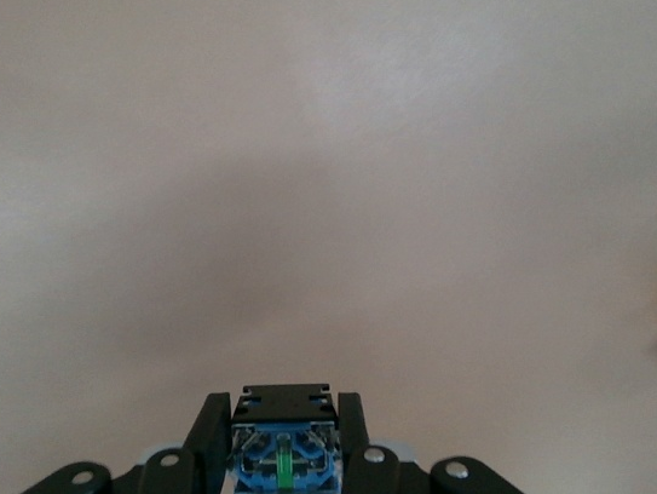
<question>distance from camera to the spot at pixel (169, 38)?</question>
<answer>0.400 metres</answer>
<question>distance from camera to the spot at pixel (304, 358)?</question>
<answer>0.481 metres</answer>
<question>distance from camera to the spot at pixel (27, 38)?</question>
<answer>0.396 metres</answer>
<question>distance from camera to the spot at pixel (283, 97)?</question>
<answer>0.417 metres</answer>
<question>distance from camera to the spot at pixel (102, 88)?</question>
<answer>0.409 metres</answer>
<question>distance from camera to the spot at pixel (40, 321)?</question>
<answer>0.461 metres</answer>
